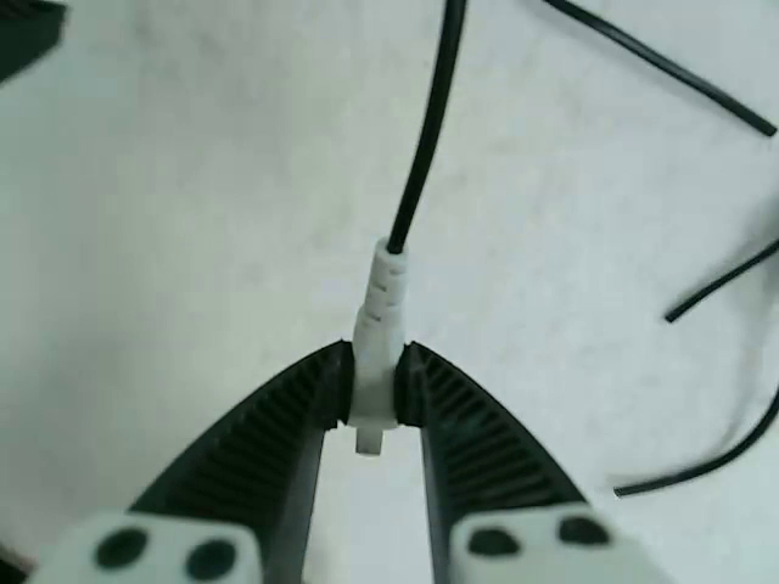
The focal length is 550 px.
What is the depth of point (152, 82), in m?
0.222
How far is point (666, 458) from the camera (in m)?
0.257
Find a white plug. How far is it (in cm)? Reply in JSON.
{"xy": [380, 329], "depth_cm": 12.4}
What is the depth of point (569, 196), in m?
0.243
